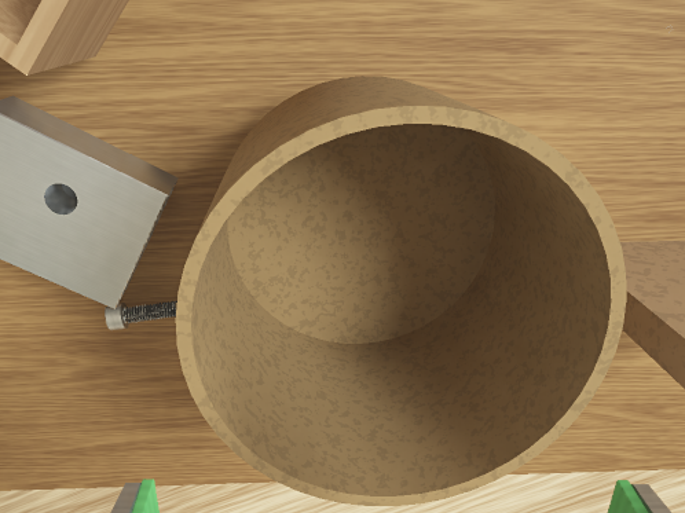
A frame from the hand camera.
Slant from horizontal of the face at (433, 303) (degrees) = 0
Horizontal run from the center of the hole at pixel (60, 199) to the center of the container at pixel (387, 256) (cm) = 13
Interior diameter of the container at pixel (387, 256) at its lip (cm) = 13
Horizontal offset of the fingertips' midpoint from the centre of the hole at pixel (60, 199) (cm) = 11
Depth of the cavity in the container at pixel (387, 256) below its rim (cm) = 10
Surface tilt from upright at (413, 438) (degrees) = 2
